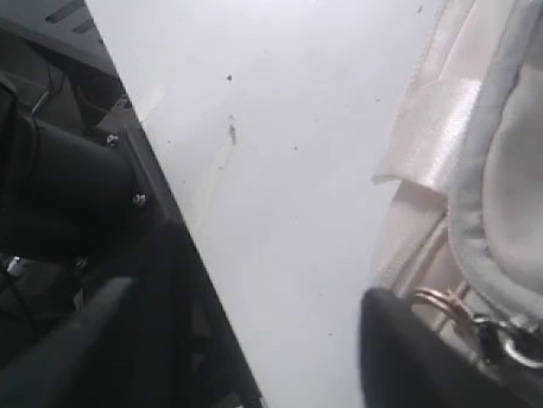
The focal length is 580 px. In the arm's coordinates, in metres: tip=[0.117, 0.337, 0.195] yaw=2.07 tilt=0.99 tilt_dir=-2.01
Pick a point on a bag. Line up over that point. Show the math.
Bag: at (506, 250)
Going straight down, the gripper lands at: (539, 377)
Error right in the picture ≈ 0.041 m (measured parallel to the ground, though from here the point appears left of the landing spot)
Error up in the picture ≈ 0.019 m
Picture right, in the arm's axes = (cos(yaw), sin(yaw)) = (cos(2.07), sin(2.07)) = (-0.479, 0.878)
Picture up, in the arm's axes = (-sin(yaw), cos(yaw)) = (-0.878, -0.479)
Move = error right * picture right + error up * picture up = 0.041 * (-0.479, 0.878) + 0.019 * (-0.878, -0.479) = (-0.036, 0.027) m
New position = tip + move = (0.117, 0.337) + (-0.036, 0.027) = (0.081, 0.364) m
Length of the move = sqrt((-0.036)^2 + 0.027^2) = 0.045 m
Lined up already (within 0.02 m)? 0.045 >= 0.02, so no
